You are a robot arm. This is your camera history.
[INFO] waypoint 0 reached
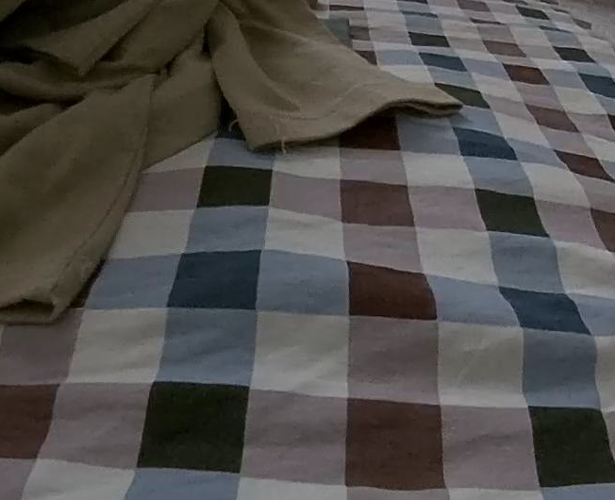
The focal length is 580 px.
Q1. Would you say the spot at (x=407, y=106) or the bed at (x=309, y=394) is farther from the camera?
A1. the spot at (x=407, y=106)

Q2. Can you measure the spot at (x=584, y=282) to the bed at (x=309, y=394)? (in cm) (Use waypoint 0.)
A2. 10.4 cm

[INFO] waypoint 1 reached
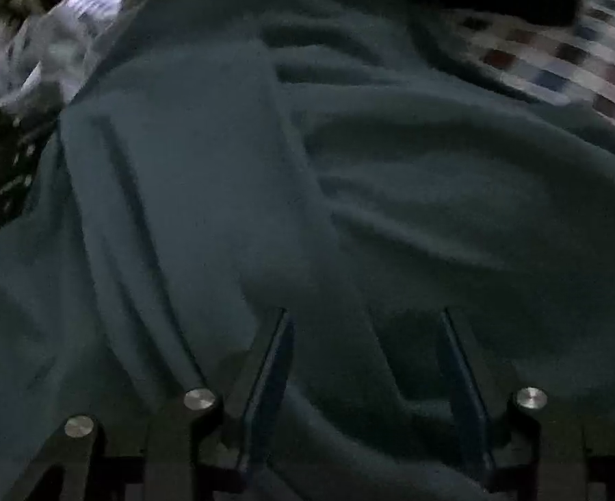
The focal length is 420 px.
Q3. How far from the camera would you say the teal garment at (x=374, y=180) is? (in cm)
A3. 15.8 cm

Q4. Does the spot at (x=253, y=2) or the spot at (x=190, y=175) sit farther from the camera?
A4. the spot at (x=253, y=2)

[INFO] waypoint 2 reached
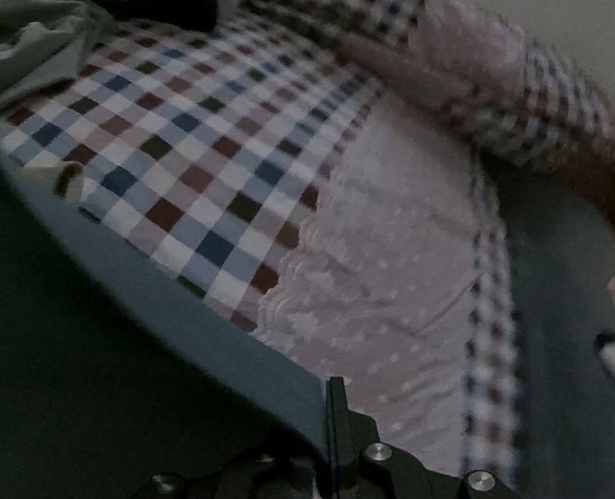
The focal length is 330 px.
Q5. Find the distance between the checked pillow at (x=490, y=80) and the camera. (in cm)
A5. 50.3 cm

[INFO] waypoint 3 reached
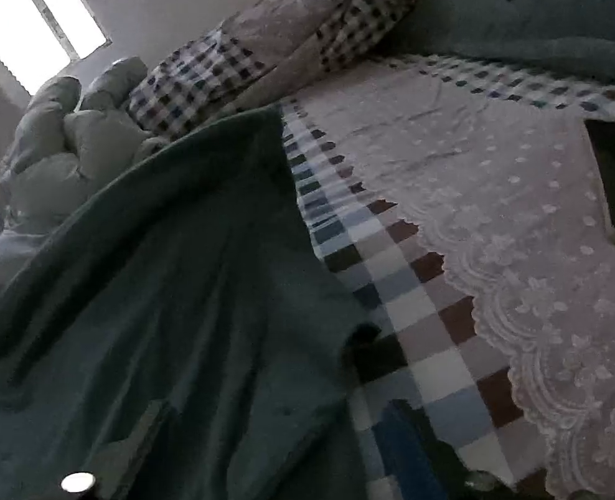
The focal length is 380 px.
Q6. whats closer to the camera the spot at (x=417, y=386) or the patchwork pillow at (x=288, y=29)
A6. the spot at (x=417, y=386)

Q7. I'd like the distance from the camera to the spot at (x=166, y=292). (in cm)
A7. 24.1 cm

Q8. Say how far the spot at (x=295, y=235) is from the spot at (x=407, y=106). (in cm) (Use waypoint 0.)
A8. 10.9 cm

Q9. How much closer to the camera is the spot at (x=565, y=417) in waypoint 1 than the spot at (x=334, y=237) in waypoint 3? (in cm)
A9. 23.2 cm

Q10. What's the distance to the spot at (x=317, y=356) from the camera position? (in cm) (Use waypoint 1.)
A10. 14.4 cm

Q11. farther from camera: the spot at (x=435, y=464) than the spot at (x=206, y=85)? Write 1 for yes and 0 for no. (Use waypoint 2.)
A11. 0

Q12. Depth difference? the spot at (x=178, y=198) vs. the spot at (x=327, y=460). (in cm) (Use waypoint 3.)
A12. 12.5 cm

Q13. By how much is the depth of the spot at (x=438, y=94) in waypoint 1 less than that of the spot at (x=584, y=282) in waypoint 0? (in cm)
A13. 2.5 cm

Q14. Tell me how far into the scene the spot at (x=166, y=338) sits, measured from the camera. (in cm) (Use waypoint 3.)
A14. 22.0 cm

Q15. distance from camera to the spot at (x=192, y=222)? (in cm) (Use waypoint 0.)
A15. 18.7 cm

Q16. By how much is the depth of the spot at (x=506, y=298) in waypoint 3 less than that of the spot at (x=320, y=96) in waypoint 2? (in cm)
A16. 26.4 cm

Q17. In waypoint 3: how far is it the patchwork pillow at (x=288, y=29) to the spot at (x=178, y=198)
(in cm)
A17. 75.4 cm

